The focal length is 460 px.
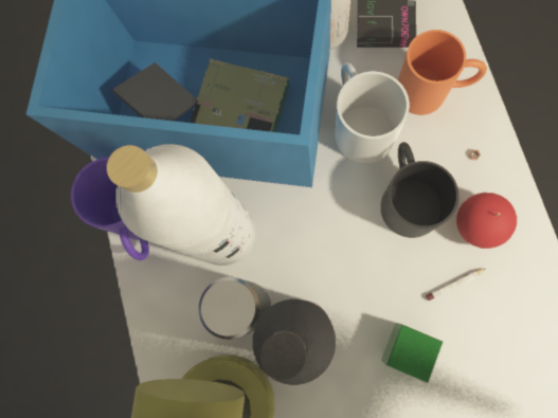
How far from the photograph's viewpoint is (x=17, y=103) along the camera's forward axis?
1753 millimetres

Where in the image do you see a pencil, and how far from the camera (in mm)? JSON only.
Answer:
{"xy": [453, 285], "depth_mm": 575}

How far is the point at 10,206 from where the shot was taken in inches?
65.82

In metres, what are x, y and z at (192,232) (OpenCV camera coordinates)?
(-0.073, 0.020, 0.388)

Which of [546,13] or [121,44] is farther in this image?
[546,13]

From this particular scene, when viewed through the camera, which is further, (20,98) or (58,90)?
(20,98)

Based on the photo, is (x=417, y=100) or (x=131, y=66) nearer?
(x=417, y=100)

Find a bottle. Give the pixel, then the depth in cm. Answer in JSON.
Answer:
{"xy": [288, 346], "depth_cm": 29.8}

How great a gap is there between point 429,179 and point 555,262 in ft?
0.648

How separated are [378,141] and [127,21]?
1.264ft

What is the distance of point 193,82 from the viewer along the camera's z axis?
674 mm

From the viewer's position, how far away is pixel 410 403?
0.559 meters

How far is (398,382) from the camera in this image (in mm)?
566

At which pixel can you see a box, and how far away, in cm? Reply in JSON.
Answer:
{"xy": [240, 97], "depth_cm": 63.2}

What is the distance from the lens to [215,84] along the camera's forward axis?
639mm

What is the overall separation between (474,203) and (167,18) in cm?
46.5

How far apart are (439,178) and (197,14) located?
0.375 m

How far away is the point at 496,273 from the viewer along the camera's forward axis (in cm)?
58.1

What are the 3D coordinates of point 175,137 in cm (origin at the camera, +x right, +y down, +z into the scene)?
(-11.1, -7.7, 49.8)

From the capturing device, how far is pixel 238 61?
673mm
